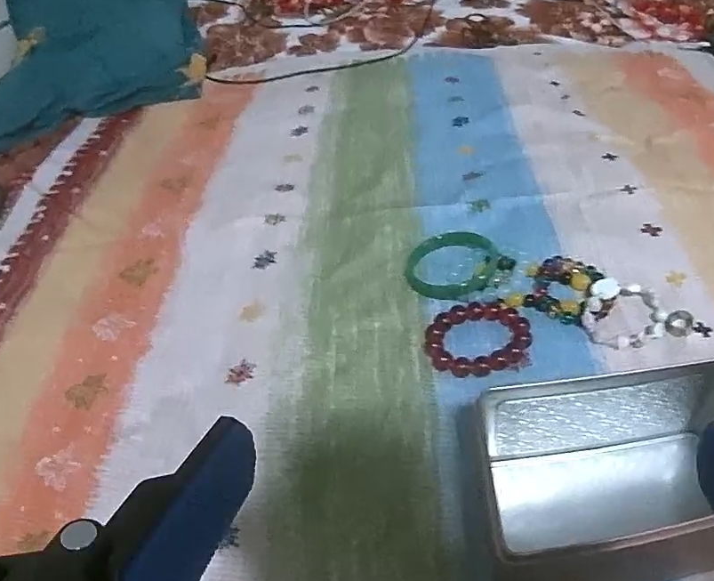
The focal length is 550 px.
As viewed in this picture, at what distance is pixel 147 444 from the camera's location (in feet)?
1.096

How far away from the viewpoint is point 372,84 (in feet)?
2.314

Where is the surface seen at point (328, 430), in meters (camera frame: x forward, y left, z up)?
(0.327, 0.019, -0.085)

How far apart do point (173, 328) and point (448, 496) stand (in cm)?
24.6

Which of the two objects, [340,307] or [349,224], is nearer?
[340,307]

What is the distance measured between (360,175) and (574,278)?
9.70 inches

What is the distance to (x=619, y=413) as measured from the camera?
0.263 m

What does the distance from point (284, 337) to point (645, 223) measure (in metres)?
0.318

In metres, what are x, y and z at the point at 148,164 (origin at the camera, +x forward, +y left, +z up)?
(0.628, 0.263, 0.149)

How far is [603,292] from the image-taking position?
0.373 metres

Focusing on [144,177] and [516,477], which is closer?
[516,477]

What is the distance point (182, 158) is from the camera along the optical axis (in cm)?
62.1

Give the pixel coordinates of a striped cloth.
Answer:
[688,149]

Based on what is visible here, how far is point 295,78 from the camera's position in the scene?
0.759 metres

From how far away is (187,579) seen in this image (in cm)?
8.4

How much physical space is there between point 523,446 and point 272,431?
152 millimetres

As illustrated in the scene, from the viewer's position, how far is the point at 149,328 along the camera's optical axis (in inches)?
16.41

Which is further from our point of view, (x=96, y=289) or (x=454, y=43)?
(x=454, y=43)
